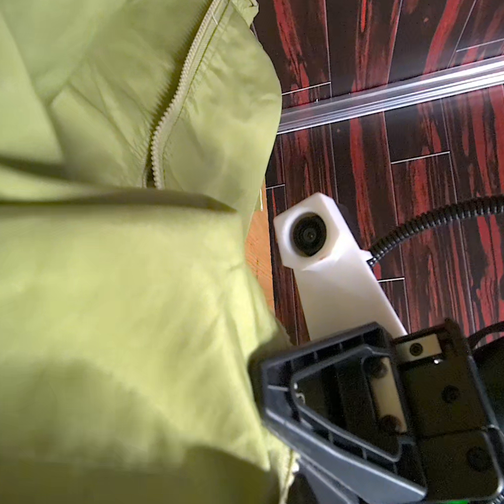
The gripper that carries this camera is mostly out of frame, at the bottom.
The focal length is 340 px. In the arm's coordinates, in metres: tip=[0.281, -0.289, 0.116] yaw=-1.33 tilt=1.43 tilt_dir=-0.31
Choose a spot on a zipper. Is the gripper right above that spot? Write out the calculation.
Zipper: pixel (211, 19)
Going straight down, the gripper lands at: (256, 498)
Error right in the picture ≈ -0.008 m
Error up in the picture ≈ 0.279 m
Picture right, in the arm's axes = (cos(yaw), sin(yaw)) = (cos(-1.33), sin(-1.33)) = (0.238, -0.971)
Picture up, in the arm's axes = (-sin(yaw), cos(yaw)) = (0.971, 0.238)
Move = error right · picture right + error up · picture up = -0.008 · (0.238, -0.971) + 0.279 · (0.971, 0.238) = (0.269, 0.074) m
New position = tip + move = (0.281, -0.289) + (0.269, 0.074) = (0.550, -0.215) m
Length of the move = √(0.269² + 0.074²) = 0.279 m
Lined up (within 0.02 m)? 0.279 ≥ 0.02, so no
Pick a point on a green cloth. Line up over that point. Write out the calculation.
Green cloth: pixel (44, 268)
Going straight down, the gripper lands at: (256, 498)
Error right in the picture ≈ -0.068 m
Error up in the picture ≈ 0.030 m
Picture right, in the arm's axes = (cos(yaw), sin(yaw)) = (cos(-1.33), sin(-1.33)) = (0.238, -0.971)
Picture up, in the arm's axes = (-sin(yaw), cos(yaw)) = (0.971, 0.238)
Move = error right · picture right + error up · picture up = -0.068 · (0.238, -0.971) + 0.030 · (0.971, 0.238) = (0.013, 0.073) m
New position = tip + move = (0.281, -0.289) + (0.013, 0.073) = (0.294, -0.216) m
Length of the move = √(0.013² + 0.073²) = 0.074 m
Lined up before moving (within 0.02 m)? 0.074 ≥ 0.02, so no
